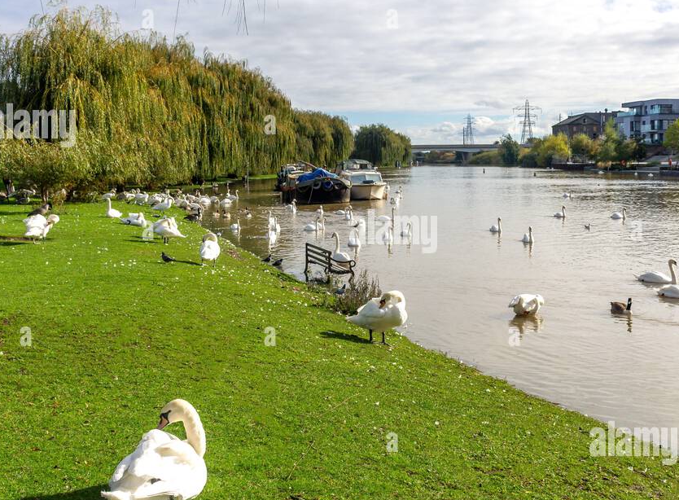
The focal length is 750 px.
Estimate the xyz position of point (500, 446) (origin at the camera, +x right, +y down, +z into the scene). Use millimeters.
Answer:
(2025, 2477, 9333)

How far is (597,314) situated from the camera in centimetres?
2125

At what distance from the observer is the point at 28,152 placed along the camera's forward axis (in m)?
33.3

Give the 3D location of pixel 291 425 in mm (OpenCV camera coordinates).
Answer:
(-579, 2156, 9286)

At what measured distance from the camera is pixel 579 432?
34.7 ft

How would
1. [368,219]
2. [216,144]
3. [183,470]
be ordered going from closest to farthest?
[183,470]
[368,219]
[216,144]

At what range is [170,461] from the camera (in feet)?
22.3

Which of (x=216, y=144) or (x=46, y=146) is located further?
(x=216, y=144)

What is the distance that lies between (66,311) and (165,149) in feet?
118

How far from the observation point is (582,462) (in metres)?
9.09

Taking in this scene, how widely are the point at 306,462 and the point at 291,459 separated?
0.55 ft

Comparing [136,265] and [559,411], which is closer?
[559,411]

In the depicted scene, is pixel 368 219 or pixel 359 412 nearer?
pixel 359 412

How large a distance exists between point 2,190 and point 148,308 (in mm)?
38838

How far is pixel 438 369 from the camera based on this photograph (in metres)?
13.6

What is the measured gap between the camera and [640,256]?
107ft

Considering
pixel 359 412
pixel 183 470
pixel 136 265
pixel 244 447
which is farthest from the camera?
pixel 136 265

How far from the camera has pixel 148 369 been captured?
1103 cm

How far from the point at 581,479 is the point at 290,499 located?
351 cm

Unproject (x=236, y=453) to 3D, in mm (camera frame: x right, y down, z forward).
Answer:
(-1113, 2208, 8249)

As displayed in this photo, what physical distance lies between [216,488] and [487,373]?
8.63 meters

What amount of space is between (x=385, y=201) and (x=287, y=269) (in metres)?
47.0

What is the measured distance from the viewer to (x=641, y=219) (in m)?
50.0
